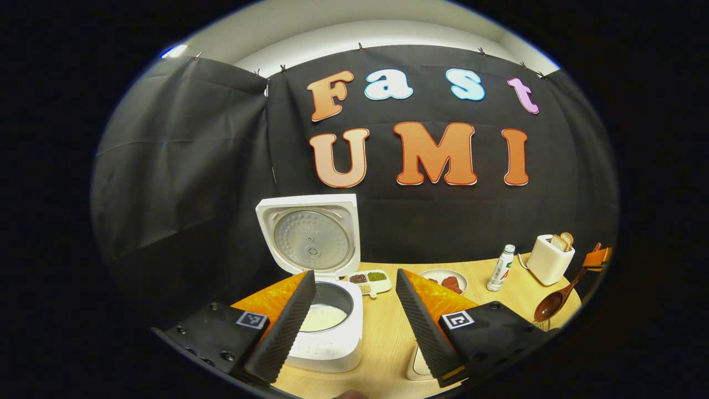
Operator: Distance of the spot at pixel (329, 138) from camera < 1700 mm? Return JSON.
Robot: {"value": true}
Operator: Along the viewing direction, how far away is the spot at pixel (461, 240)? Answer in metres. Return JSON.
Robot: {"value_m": 0.69}
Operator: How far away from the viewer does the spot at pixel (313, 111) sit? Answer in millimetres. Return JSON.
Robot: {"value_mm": 849}
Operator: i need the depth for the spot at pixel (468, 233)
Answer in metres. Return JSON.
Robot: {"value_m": 0.67}
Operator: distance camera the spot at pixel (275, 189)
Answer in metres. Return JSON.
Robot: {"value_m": 1.03}
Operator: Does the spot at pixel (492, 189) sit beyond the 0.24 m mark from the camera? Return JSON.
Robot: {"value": true}
